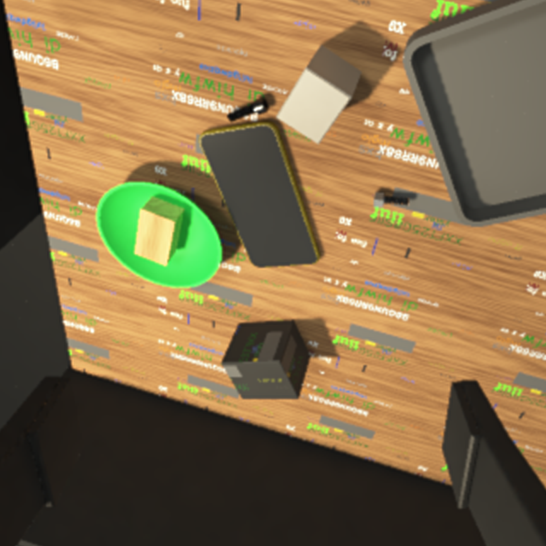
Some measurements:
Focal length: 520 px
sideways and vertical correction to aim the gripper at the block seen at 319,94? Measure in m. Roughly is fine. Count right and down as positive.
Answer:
+0.02, -0.03
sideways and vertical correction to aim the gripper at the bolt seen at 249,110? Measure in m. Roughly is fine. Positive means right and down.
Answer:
-0.04, -0.01
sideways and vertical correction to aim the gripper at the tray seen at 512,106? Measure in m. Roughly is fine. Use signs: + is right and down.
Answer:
+0.16, -0.02
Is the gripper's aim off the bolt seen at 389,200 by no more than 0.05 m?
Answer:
no
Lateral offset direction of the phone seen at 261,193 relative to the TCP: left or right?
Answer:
left
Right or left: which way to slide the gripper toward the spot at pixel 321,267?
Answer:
right
